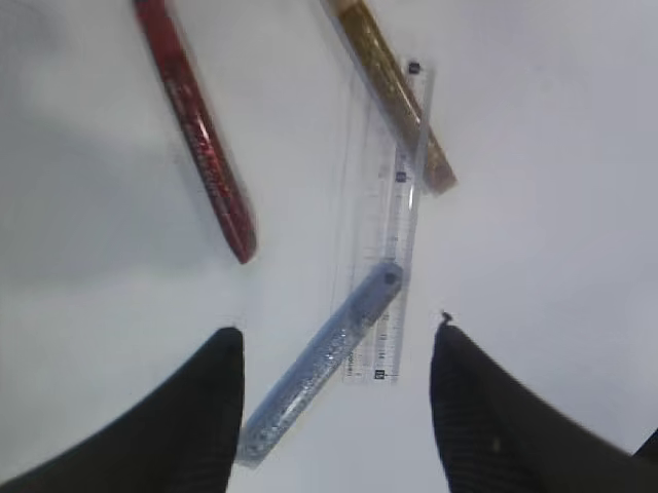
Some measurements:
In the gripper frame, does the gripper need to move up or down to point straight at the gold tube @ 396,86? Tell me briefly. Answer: Move the gripper up.
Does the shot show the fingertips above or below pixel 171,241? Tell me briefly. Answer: In the shot, the fingertips are below pixel 171,241.
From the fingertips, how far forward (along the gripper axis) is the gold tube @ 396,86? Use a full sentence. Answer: The gripper's remaining advance to be level with the gold tube @ 396,86 is 0.142 meters.
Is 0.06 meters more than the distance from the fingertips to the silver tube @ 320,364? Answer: No.
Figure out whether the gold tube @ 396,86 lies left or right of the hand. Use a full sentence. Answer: Horizontally, the gold tube @ 396,86 is offset from the gripper to the right.
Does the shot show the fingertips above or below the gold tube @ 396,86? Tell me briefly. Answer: In the shot, the fingertips are below the gold tube @ 396,86.
